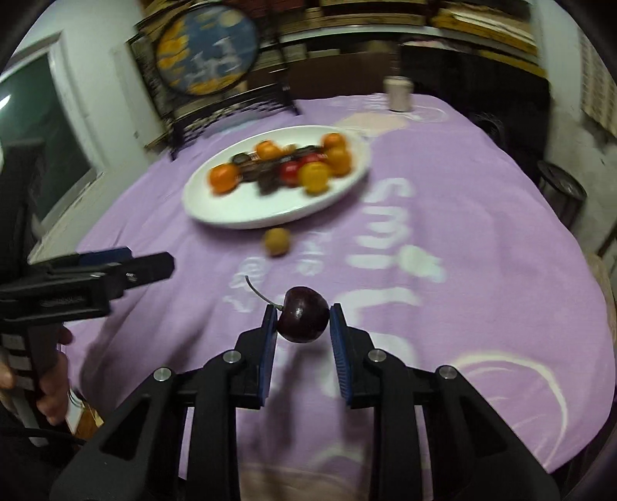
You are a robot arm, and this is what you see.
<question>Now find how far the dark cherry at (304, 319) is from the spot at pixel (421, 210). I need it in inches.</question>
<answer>7.1</answer>
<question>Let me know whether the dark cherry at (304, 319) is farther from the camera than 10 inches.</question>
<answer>no</answer>
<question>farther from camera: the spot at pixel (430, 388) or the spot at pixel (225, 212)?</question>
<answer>spot at pixel (225, 212)</answer>
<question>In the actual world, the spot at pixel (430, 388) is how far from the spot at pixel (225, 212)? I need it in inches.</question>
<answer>11.0</answer>
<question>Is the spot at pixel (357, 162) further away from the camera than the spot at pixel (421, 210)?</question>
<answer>yes</answer>
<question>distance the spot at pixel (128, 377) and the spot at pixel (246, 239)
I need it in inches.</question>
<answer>7.5</answer>
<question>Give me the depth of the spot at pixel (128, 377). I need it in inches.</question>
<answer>5.9</answer>
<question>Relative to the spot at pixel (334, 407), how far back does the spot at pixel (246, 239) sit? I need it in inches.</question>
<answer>5.0</answer>
